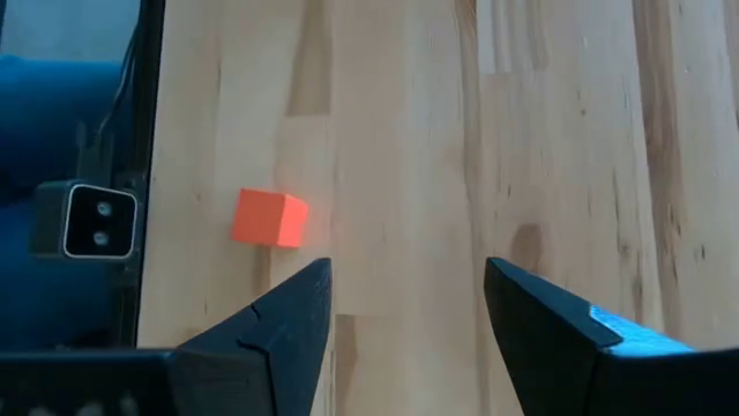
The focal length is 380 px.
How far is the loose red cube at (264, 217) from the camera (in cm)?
22.4
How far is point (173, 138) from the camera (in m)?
0.261
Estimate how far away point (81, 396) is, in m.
0.036
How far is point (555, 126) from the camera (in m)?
0.213
